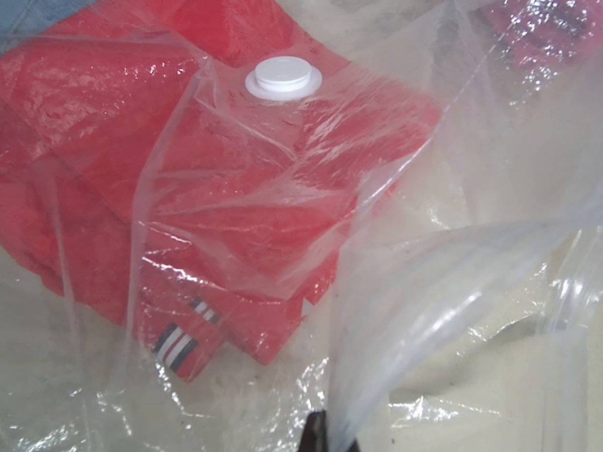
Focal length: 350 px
The z-distance from the camera to the surface at [370, 5] is 13.4 in.
The surface at [530, 359] and the surface at [284, 40] are 11.9 in apart.
The estimated distance from the surface at [64, 440] to the surface at [118, 7] is 10.7 in.
